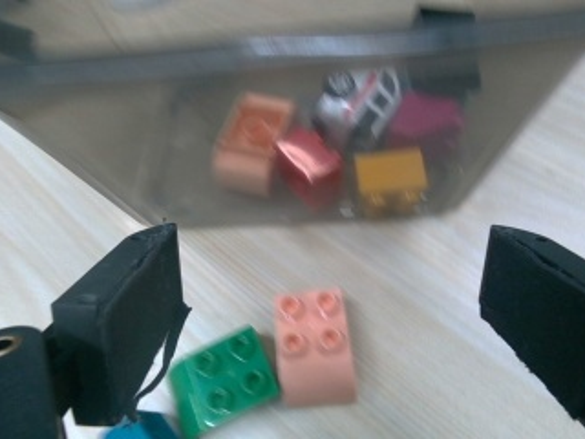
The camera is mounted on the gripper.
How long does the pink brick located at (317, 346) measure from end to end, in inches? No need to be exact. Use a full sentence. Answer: The estimate for the length of the pink brick located at (317, 346) is 2 in.
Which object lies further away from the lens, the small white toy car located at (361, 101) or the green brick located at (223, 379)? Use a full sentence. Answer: Of the small white toy car located at (361, 101) and the green brick located at (223, 379), the camera is farther from the green brick.
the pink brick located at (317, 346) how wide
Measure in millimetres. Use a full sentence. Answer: A grasp on the pink brick located at (317, 346) requires a jaw opening of about 31 mm.
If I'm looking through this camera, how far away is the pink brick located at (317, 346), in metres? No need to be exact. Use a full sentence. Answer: Seen from the camera, the pink brick located at (317, 346) lies at a depth of 0.17 m.
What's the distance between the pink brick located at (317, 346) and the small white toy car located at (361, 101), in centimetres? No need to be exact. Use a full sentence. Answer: Taking depth into account, the pink brick located at (317, 346) and the small white toy car located at (361, 101) are 10 cm apart.
